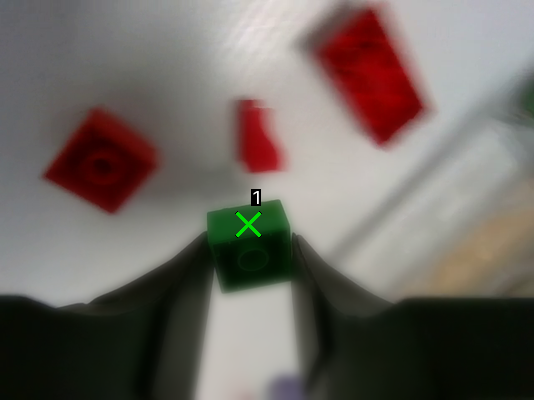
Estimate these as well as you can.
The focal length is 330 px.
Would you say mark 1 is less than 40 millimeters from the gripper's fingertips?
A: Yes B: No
A
